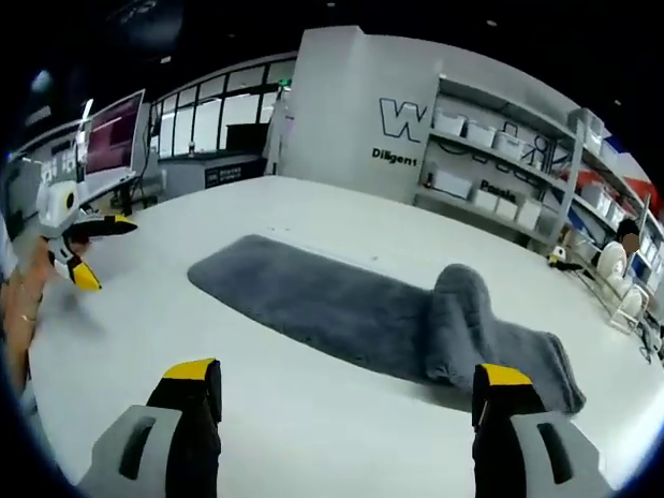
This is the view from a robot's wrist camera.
Prompt: what depth is the towel at (362,317) at
A) 27.1 cm B) 39.0 cm
Response: A

Prompt: the depth at the spot at (476,134)?
A) 344.8 cm B) 158.9 cm
Response: B

Prompt: How far from the camera would you say the spot at (260,126) is?
A) 153.8 cm B) 577.2 cm C) 298.0 cm
Response: C

Prompt: i need the depth for the spot at (222,419)
A) 3.3 cm B) 13.5 cm C) 6.6 cm D) 1.6 cm
Response: B

